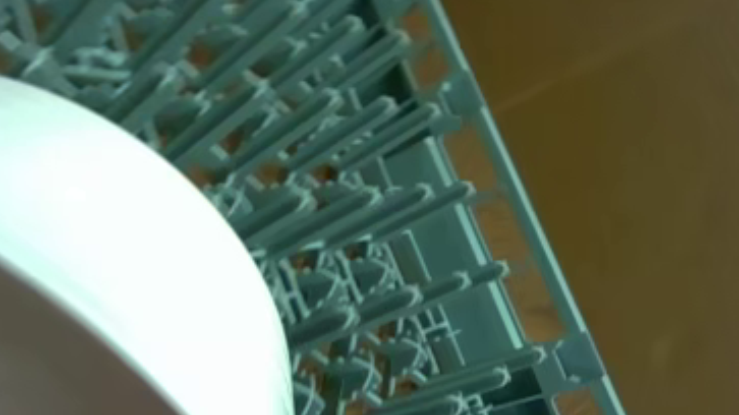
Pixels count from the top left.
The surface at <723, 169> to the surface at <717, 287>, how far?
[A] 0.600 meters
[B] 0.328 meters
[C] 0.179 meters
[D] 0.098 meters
D
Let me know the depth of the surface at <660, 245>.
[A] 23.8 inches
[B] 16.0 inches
A
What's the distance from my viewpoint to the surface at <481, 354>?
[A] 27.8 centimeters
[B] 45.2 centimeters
B
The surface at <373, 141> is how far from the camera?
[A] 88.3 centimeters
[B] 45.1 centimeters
B
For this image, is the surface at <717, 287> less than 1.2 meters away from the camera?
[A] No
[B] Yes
B
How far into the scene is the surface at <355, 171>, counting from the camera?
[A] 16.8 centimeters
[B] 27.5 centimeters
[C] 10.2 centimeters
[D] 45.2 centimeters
D
